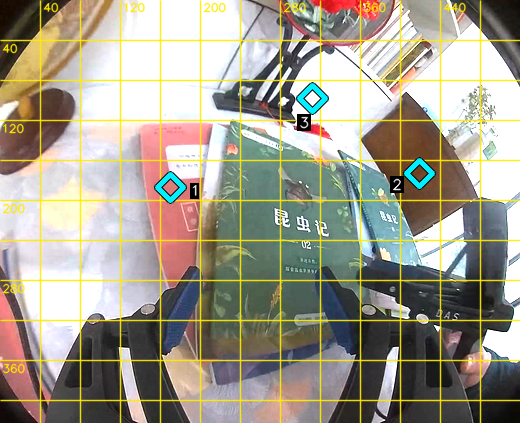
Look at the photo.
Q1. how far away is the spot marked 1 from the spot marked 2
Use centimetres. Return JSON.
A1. {"answer_cm": 62.3}

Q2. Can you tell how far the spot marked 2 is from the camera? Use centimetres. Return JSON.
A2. {"answer_cm": 43.4}

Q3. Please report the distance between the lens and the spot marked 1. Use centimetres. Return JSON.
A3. {"answer_cm": 15.1}

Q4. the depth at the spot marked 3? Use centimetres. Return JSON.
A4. {"answer_cm": 37.4}

